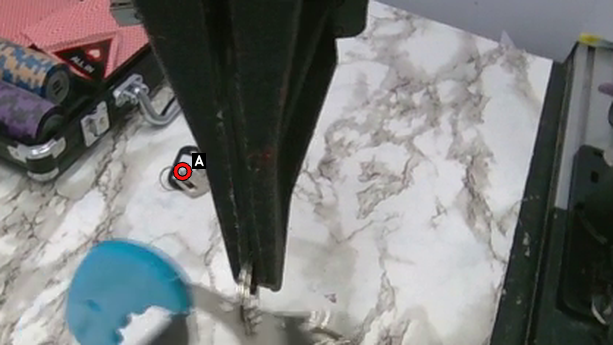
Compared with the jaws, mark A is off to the left.
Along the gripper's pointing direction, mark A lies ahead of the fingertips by 255mm.
